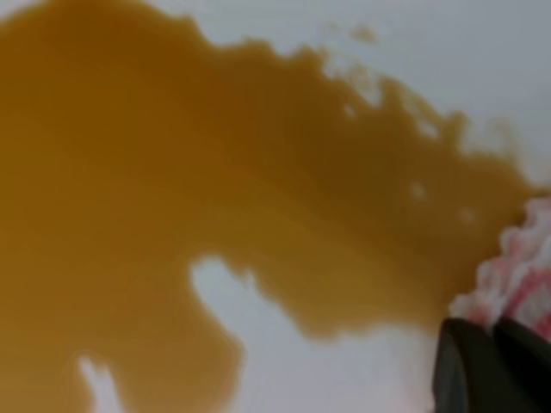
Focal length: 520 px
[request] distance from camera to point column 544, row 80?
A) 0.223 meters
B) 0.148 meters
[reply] B) 0.148 meters
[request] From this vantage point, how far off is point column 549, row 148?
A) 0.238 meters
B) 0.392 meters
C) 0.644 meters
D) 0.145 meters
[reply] D) 0.145 meters
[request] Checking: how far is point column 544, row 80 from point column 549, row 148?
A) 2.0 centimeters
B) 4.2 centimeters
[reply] A) 2.0 centimeters
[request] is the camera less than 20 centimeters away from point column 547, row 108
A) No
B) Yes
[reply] B) Yes
